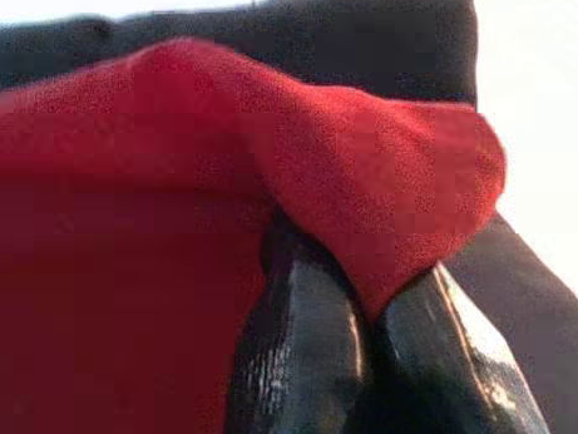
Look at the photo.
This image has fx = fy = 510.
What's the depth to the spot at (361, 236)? around 6.5 cm
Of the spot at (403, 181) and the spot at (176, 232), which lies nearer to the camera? the spot at (403, 181)
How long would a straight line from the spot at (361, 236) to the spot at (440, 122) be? around 3.3 cm
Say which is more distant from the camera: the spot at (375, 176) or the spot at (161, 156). the spot at (161, 156)
